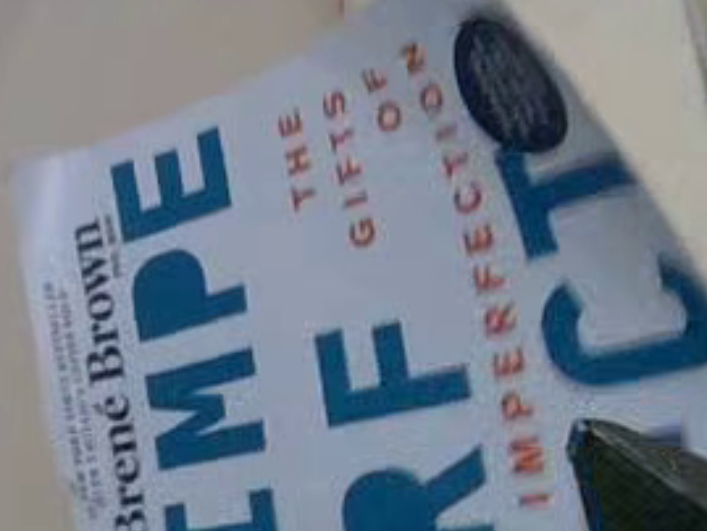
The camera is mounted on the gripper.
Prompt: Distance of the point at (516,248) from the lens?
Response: about 24.6 centimetres

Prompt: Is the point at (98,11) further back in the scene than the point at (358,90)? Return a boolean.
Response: true

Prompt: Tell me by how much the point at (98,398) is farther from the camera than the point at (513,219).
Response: about 5.3 centimetres

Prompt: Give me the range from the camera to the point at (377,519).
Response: about 25.1 centimetres

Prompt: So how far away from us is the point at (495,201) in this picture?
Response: about 25.2 centimetres

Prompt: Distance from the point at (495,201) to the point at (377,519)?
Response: about 7.9 centimetres

